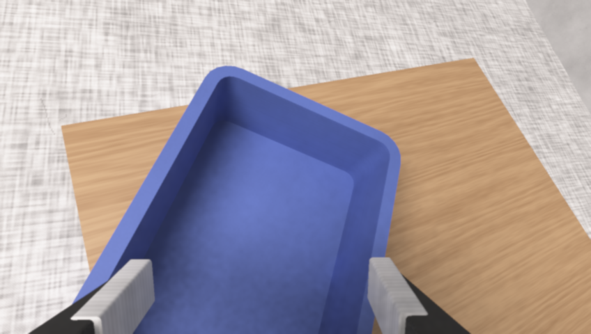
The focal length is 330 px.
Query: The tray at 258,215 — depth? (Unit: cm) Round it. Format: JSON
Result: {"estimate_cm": 19}
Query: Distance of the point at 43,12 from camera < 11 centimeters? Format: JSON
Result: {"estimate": false}
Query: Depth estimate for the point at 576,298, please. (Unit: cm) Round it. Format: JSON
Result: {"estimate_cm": 24}
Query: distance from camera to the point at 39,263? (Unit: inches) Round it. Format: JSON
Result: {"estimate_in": 6}
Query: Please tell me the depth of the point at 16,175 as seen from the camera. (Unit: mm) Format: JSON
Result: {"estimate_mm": 169}
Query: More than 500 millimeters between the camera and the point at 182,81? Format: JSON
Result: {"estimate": false}
